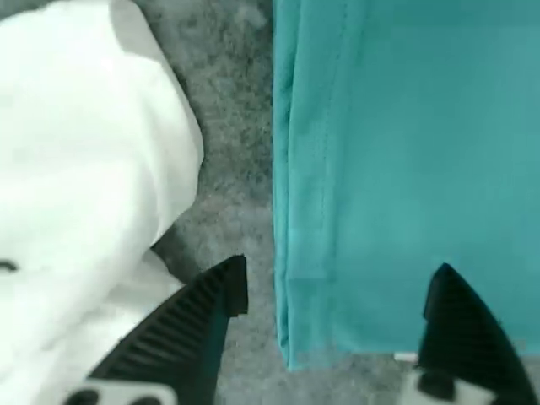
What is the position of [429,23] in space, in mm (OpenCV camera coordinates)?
(44, -46, 101)

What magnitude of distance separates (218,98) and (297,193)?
0.040 metres

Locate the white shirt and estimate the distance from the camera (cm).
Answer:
[75, 168], 10.8 cm

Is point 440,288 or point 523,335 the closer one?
point 440,288

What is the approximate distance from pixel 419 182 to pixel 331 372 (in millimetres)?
99

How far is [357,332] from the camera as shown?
159 millimetres

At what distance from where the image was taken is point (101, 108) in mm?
104

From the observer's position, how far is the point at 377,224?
13.3 centimetres

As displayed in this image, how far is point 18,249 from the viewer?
0.106 metres

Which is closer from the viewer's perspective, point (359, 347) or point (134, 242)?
point (134, 242)

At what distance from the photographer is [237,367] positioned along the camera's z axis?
0.173m

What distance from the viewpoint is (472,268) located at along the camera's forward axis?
14.2cm

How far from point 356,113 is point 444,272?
0.171 ft

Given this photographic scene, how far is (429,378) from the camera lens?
73 millimetres

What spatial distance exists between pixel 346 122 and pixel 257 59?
0.032m

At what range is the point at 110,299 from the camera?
115 mm

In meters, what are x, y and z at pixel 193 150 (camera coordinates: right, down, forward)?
(-0.020, -0.014, 0.111)
